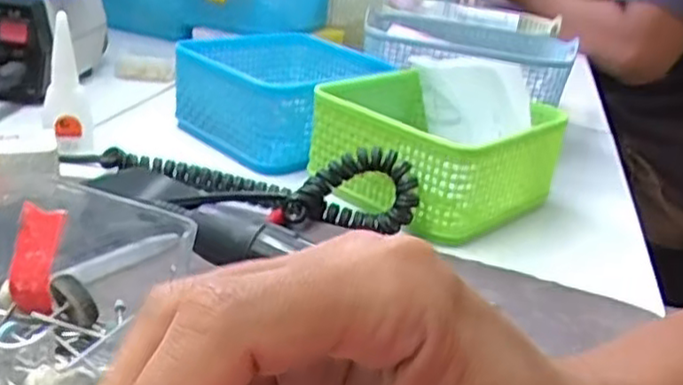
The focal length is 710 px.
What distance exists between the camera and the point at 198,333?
125mm

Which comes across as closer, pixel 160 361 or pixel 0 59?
pixel 160 361

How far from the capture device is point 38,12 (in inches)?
20.98

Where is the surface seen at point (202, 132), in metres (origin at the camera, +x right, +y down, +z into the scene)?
(-0.101, -0.044, 0.516)

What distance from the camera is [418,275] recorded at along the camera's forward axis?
0.491 feet

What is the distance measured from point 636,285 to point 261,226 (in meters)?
0.31

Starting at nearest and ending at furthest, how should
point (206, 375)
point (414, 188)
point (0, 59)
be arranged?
point (206, 375) < point (414, 188) < point (0, 59)

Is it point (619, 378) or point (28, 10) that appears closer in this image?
point (619, 378)

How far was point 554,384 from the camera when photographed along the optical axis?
0.553 ft

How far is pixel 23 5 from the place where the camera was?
51.8cm

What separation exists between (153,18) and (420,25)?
0.35 metres

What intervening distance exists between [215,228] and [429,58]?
0.834 ft

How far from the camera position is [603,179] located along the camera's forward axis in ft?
1.81

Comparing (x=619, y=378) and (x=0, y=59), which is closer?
(x=619, y=378)

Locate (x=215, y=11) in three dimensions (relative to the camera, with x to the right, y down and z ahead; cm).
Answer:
(-12.9, -18.6, 73.1)

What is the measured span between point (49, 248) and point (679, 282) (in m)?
1.18

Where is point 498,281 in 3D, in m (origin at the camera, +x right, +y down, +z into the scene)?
(0.084, 0.048, 0.382)

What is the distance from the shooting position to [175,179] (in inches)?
17.39

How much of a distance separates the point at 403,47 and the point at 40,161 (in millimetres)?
264

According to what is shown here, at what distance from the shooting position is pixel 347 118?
1.441 ft

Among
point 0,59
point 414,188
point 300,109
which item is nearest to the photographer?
point 414,188

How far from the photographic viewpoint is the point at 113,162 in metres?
0.45

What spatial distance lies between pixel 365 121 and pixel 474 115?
4.49 inches
